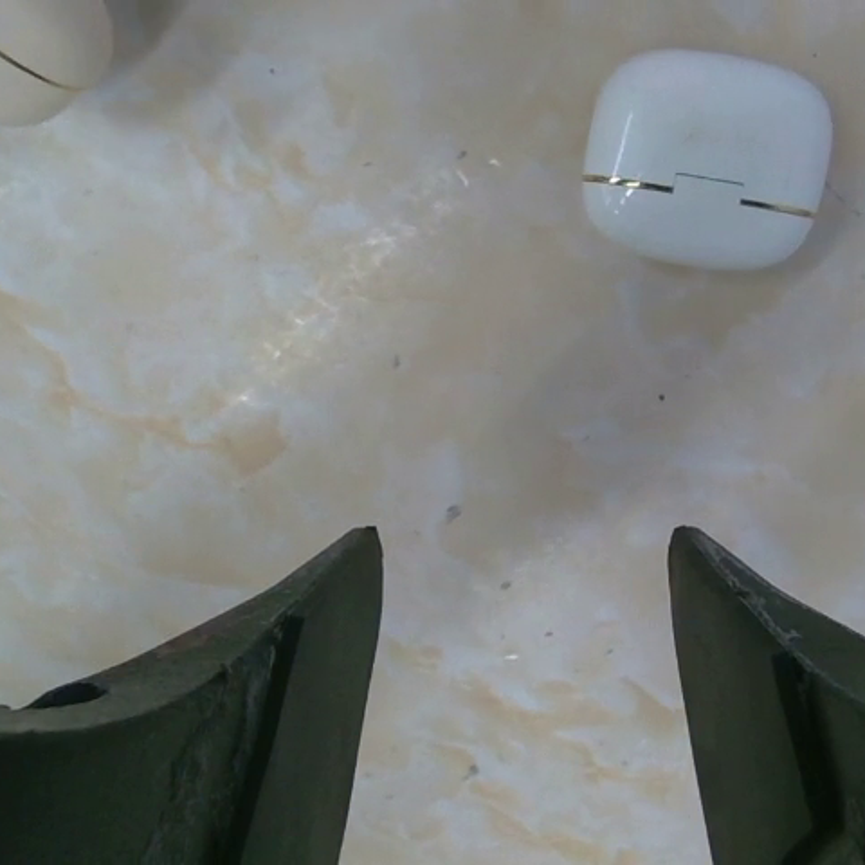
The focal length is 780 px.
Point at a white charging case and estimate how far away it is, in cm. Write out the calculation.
Position in the image: (712, 125)
Endpoints: (589, 139), (825, 181)
Size in the image = √((825 - 589)² + (181 - 139)²) = 240 px
Physical size ≈ 5.3 cm
Depth = focal length · physical size / size in the image = 780 · 5.3 / 240 = 17.2 cm
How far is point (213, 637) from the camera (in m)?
0.09
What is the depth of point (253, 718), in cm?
8.2
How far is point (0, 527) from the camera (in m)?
0.22
